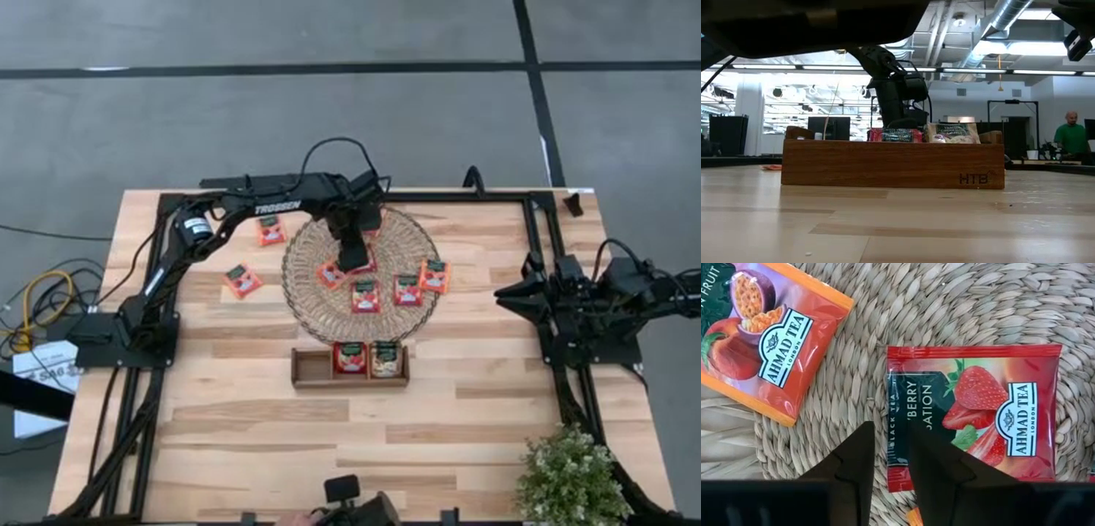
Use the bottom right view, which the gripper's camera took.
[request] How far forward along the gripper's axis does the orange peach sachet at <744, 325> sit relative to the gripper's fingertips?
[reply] around 1.6 centimetres
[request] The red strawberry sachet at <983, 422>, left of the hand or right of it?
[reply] right
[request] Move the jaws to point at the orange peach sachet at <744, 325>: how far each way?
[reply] left: 6.5 centimetres and up: 4.5 centimetres
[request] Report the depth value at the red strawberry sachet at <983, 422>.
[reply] around 11.0 centimetres
